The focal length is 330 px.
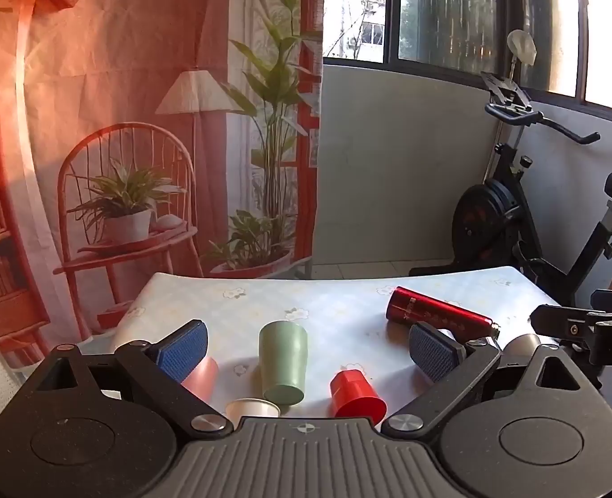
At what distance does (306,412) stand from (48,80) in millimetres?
840

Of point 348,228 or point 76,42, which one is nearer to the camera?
point 76,42

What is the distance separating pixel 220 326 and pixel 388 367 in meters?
0.277

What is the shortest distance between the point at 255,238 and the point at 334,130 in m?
0.620

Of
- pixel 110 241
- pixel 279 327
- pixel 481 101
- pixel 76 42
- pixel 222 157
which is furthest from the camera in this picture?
pixel 481 101

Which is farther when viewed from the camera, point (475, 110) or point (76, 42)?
point (475, 110)

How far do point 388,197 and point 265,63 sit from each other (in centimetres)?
90.9

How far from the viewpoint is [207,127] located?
866 millimetres

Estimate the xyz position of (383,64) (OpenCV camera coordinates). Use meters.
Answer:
(0.361, -0.864, 1.366)

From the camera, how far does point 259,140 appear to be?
1002mm

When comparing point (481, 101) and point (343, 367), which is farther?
point (481, 101)

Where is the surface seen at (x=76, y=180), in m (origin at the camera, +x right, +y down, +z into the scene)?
(-0.563, -0.166, 0.664)

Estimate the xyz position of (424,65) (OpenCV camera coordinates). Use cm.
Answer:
(58.4, -90.3, 139.1)

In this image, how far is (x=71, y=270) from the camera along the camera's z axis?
0.730 m

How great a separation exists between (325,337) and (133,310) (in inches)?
13.92

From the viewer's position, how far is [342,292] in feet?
2.110

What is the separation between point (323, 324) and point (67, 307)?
0.713 meters

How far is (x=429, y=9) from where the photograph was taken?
1.286 metres

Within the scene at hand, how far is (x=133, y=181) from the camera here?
77.9 cm

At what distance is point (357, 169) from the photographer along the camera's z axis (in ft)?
4.889

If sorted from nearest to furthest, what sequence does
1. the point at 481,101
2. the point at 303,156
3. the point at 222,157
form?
the point at 222,157 < the point at 303,156 < the point at 481,101

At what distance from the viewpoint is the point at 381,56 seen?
1.384 meters

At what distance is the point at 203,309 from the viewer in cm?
57.2
